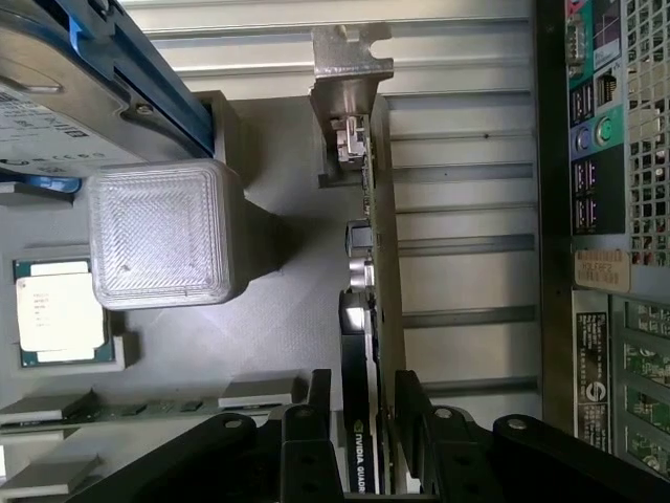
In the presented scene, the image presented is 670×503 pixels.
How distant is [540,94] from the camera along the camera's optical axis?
202mm

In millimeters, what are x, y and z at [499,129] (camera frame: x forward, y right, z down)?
(222, 89, -68)

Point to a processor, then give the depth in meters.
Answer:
[59,314], 0.202 meters

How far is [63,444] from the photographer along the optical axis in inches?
8.55

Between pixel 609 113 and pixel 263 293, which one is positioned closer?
pixel 609 113

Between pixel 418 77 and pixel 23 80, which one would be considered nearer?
pixel 23 80

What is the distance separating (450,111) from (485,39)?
43 millimetres

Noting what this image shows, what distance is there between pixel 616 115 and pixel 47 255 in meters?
0.271

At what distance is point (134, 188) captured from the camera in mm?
80

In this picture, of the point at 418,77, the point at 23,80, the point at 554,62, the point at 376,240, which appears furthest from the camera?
the point at 418,77

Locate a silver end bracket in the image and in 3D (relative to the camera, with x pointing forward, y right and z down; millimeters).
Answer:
(351, 57), at (99, 4, -48)

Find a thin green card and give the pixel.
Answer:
[382,225]

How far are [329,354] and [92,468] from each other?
0.139 meters

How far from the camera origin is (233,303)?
0.715 ft

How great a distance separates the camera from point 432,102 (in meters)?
0.222

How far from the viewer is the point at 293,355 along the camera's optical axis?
22.0 centimetres

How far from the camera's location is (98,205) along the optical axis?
8.0cm

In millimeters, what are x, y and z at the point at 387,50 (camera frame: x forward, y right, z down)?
(222, 28, -111)

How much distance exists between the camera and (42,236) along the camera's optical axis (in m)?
0.214

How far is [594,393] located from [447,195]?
0.125 m
